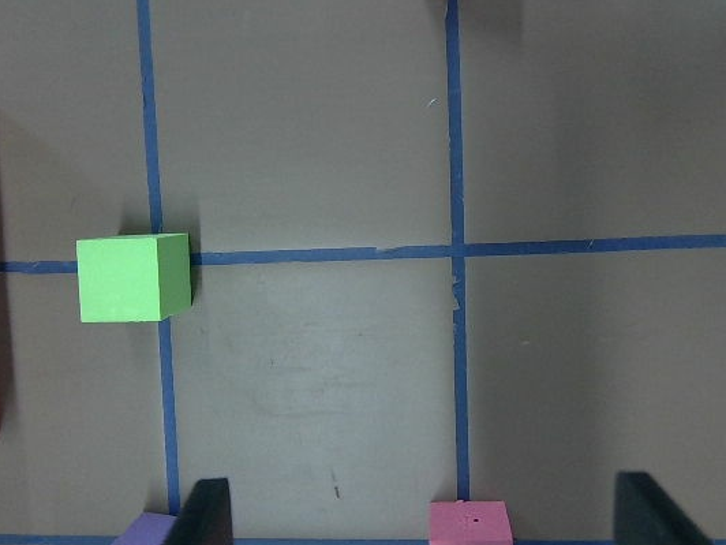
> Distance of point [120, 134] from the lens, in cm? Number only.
50.6
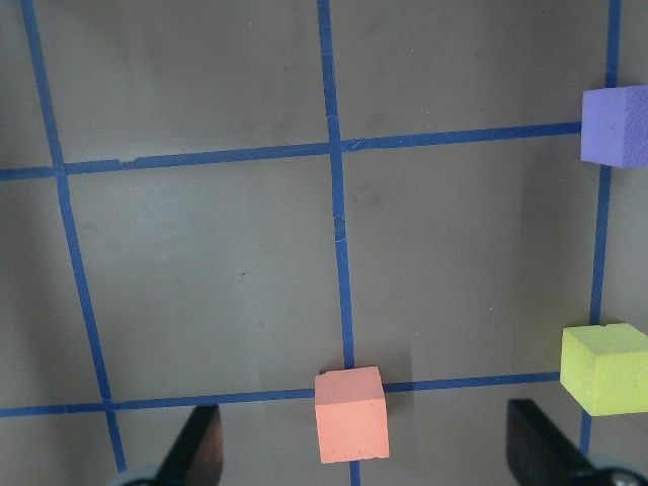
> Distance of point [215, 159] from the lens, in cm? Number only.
41.2
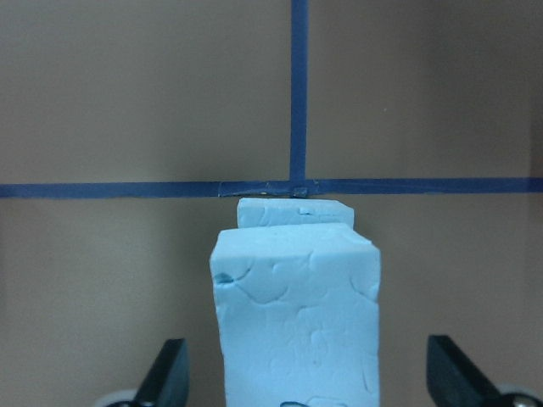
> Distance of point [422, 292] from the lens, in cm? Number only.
26.5
